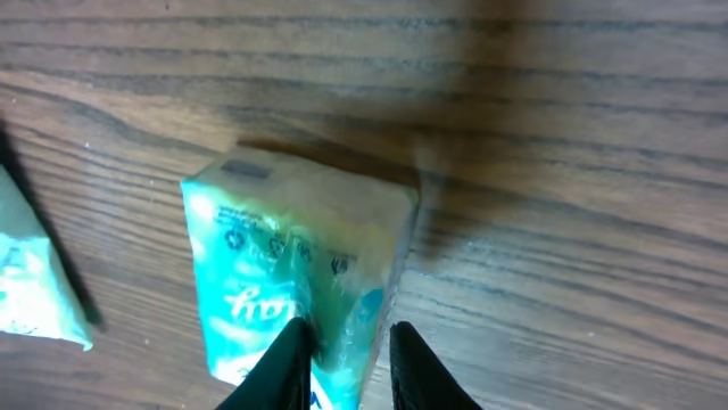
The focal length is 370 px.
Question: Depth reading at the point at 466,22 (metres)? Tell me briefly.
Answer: About 0.074 metres from the camera.

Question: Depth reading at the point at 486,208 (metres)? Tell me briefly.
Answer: About 0.093 metres from the camera.

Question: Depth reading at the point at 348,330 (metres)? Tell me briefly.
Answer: About 0.081 metres from the camera.

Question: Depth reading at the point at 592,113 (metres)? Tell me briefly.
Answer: About 0.076 metres from the camera.

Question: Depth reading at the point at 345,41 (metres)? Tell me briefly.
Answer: About 0.082 metres from the camera.

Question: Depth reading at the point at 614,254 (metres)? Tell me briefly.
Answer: About 0.090 metres from the camera.

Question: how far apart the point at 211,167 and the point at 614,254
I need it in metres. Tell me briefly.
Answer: Around 0.100 metres, point to point.

